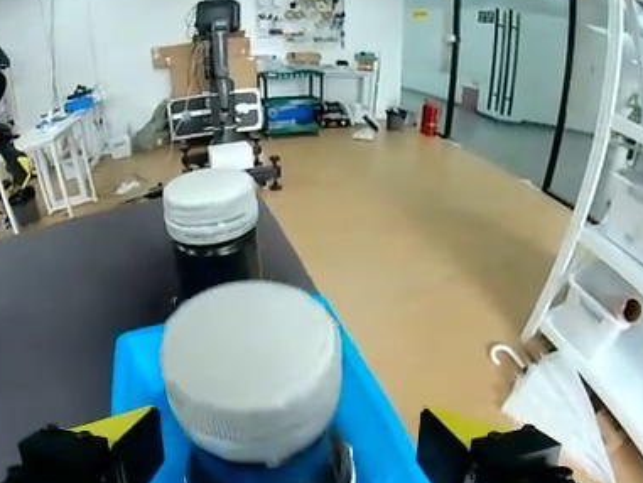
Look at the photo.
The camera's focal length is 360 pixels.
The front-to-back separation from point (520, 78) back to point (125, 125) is 0.63 m.
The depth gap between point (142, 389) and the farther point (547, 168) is 2.57 m.
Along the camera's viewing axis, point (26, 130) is 2.97 m out.
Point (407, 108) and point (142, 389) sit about 4.82 m from each other.
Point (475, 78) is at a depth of 3.39 m.
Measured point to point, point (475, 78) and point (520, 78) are 0.62 m apart.
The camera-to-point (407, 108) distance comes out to 4.46 m.
